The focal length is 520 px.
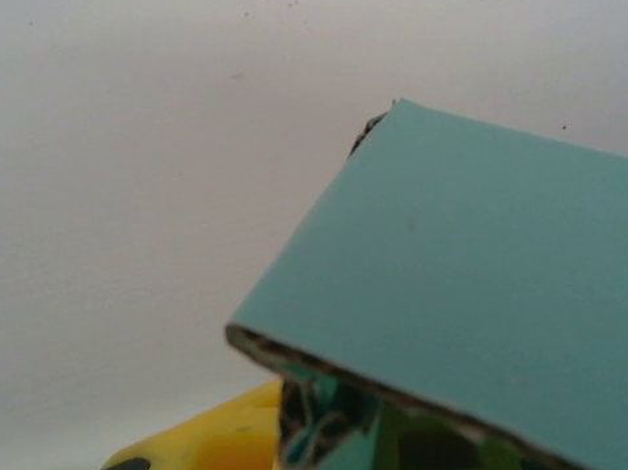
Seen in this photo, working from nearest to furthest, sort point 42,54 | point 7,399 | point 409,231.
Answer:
point 409,231 → point 7,399 → point 42,54

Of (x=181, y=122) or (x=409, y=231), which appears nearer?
(x=409, y=231)

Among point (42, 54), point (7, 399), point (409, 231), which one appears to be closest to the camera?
point (409, 231)

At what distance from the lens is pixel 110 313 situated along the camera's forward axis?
156 mm

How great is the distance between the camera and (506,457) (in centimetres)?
6.4

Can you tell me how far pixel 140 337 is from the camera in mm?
155

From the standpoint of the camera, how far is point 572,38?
0.183 metres

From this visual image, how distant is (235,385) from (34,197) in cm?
8.6

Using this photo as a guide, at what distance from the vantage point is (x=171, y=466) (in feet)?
0.207

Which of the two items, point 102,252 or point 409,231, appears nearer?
point 409,231

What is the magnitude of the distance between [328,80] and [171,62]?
5.4 cm

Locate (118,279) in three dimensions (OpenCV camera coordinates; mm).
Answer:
(-60, 14, 158)

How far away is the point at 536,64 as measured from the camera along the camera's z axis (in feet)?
0.591

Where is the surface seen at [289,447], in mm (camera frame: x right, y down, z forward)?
(-3, 28, 68)

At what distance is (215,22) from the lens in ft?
0.577

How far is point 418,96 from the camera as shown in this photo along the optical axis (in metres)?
0.175

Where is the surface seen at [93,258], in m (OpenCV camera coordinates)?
(-0.068, 0.007, 0.158)

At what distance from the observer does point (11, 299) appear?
155mm

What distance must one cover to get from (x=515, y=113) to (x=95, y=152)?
0.467 ft

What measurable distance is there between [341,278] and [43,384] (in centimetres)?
13.4

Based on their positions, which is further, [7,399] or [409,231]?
[7,399]

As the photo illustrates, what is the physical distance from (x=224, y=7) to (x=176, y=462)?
0.516 ft

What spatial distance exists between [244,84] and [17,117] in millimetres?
75
